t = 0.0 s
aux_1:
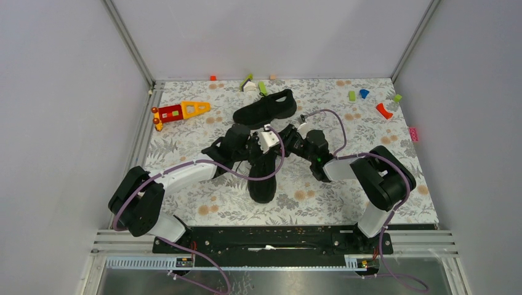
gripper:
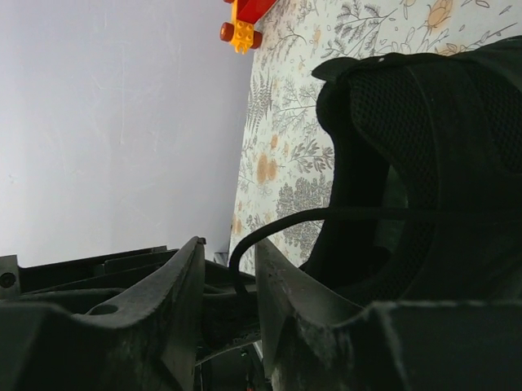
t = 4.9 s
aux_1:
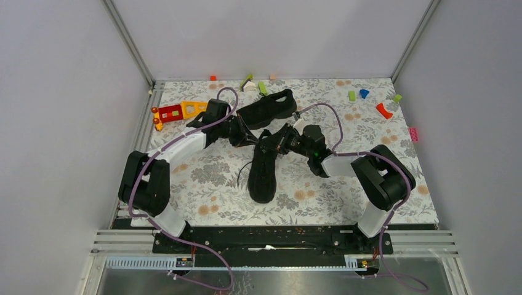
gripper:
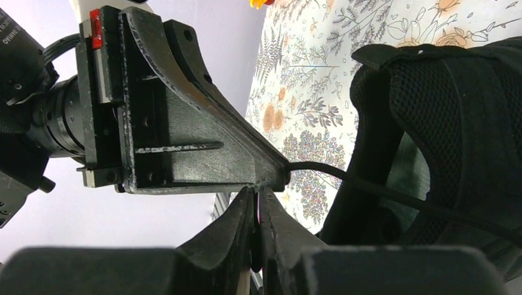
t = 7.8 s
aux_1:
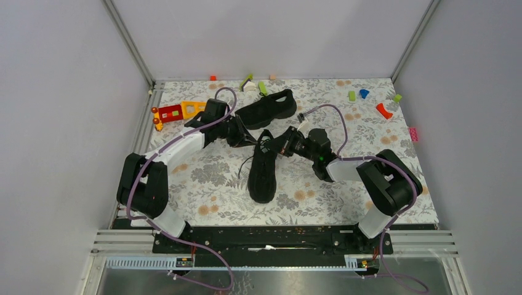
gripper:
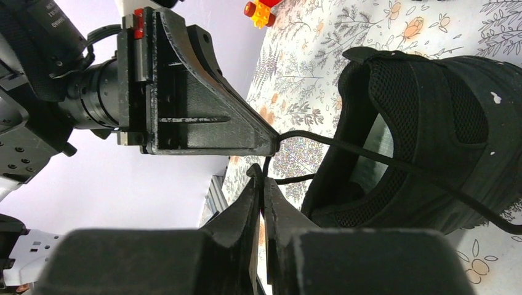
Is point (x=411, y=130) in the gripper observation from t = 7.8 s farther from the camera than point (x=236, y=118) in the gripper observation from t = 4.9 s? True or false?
false
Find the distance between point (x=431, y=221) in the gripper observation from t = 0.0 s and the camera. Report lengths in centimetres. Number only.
12.0
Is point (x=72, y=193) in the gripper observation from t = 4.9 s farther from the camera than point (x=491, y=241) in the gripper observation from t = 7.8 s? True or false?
true
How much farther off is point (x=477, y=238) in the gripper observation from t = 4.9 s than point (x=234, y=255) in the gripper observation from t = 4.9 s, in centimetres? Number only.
4.5
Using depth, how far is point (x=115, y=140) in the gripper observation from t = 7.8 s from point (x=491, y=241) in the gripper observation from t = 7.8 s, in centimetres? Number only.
71.9
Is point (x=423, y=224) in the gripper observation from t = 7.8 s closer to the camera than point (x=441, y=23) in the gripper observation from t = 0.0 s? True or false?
true
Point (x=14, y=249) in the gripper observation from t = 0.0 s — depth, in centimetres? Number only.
64.8
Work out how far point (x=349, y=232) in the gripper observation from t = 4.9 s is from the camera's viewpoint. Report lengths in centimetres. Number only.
16.6
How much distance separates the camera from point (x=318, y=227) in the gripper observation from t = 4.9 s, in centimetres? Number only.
35.0
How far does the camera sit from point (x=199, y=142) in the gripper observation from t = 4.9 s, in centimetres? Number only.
16.6
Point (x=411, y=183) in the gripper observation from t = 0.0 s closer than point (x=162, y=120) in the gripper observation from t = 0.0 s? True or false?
true
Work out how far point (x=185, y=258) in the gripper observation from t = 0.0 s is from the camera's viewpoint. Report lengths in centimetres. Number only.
11.1
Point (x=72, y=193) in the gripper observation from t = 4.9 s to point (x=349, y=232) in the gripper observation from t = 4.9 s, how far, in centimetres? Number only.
68.5
